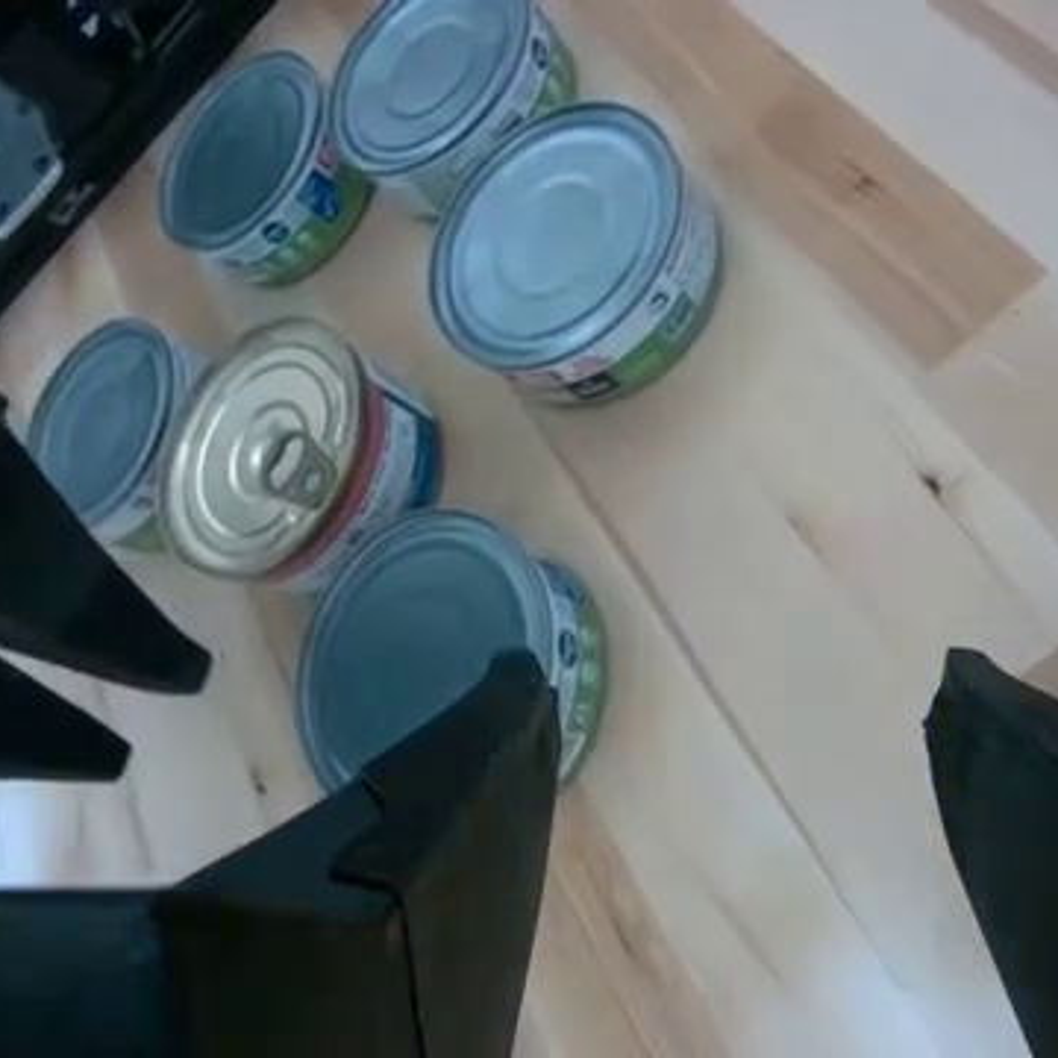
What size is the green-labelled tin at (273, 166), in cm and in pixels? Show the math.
Real size ≈ 8.1 cm
Edge pixels: (223, 268), (319, 76)
Apparent size = √((319 - 223)² + (268 - 76)²) = 215 px
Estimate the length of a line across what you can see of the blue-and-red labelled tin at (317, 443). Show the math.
Real size ≈ 7.8 cm
Edge pixels: (218, 575), (374, 369)
Apparent size = √((374 - 218)² + (575 - 369)²) = 258 px
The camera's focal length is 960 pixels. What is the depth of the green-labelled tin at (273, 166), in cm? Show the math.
Distance = focal length × real size / apparent size = 960 × 8.1 / 215 = 36.2 cm
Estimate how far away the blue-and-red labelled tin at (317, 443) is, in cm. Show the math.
Distance = focal length × real size / apparent size = 960 × 7.8 / 258 = 29.0 cm
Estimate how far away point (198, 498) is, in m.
0.30
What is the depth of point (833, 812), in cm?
22.6
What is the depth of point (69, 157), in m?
0.45
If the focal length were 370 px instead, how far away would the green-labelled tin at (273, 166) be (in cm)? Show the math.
Distance = focal length × real size / apparent size = 370 × 8.1 / 215 = 13.9 cm
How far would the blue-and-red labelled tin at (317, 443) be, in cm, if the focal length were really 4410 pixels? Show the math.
Distance = focal length × real size / apparent size = 4410 × 7.8 / 258 = 133.3 cm
